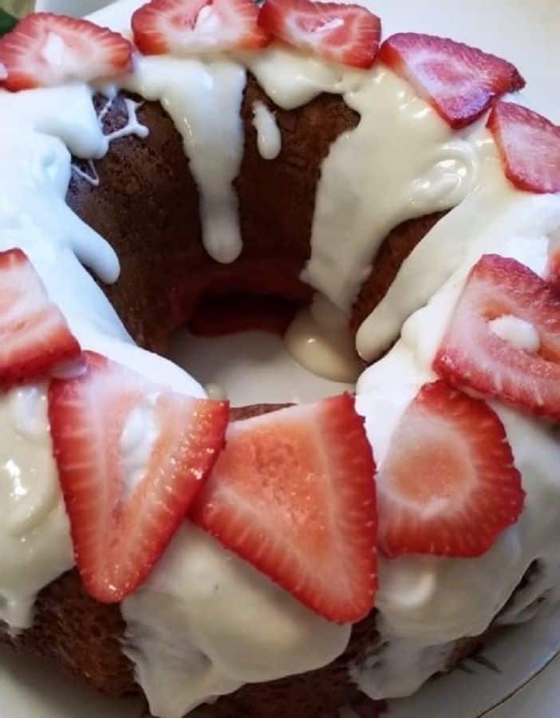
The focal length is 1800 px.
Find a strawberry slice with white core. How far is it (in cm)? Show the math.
Position in the image: (108, 476)
Opposite edges: (118, 601), (135, 373)
Apparent span = sqrt((135 - 118)**2 + (601 - 373)**2) = 229 px
Physical span ~ 4.0 cm
Depth = focal length * physical span / apparent span = 1800 * 4.0 / 229 = 31.4 cm
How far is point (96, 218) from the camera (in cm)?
38.5
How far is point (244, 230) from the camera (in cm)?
42.2
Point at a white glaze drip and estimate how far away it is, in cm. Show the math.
Position in the image: (368, 163)
Opposite edges: (346, 68), (349, 312)
Apparent span = sqrt((349 - 346)**2 + (312 - 68)**2) = 244 px
Physical span ~ 5.4 cm
Depth = focal length * physical span / apparent span = 1800 * 5.4 / 244 = 39.8 cm
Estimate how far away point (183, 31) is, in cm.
40.2
